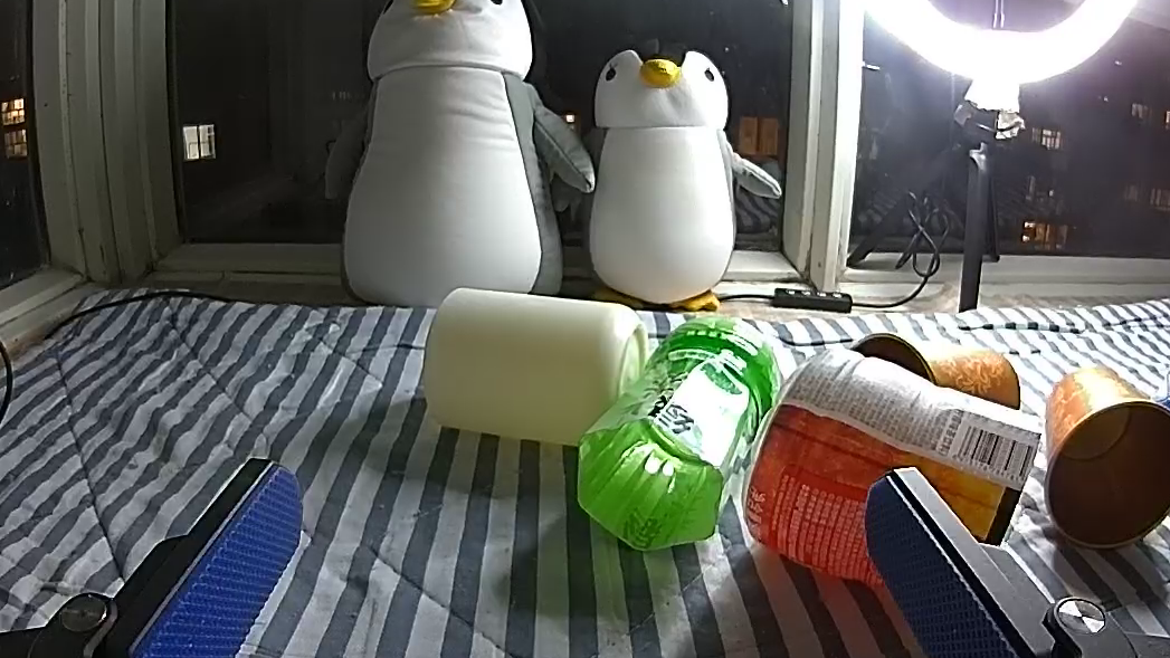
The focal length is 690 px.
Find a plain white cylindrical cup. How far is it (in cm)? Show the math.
Pixel: (515, 366)
Edges: (526, 439), (542, 297)
Size in the image = sqrt((542 - 526)^2 + (439 - 297)^2) = 143 px
Physical size: about 6.9 cm
Distance = focal length * physical size / size in the image = 690 * 6.9 / 143 = 33.3 cm
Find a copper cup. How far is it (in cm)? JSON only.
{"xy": [1118, 451], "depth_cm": 24.9}
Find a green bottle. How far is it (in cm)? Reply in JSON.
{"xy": [658, 461], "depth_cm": 24.3}
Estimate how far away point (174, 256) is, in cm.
64.5
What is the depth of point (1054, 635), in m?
0.06
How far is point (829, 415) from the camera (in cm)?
22.3
